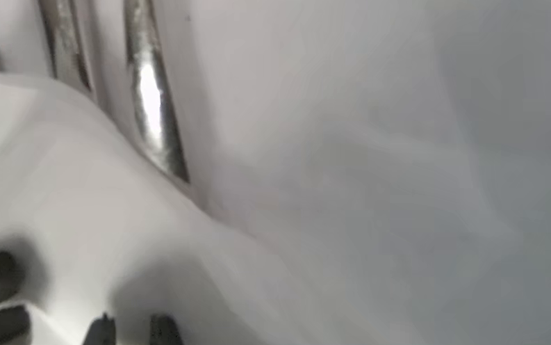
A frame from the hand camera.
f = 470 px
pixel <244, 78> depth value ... 8 cm.
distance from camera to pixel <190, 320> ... 10 cm.
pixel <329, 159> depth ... 8 cm.
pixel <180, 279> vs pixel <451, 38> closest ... Pixel <451, 38>.
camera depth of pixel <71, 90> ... 8 cm.
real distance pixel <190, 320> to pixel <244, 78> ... 5 cm.
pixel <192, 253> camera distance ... 9 cm.
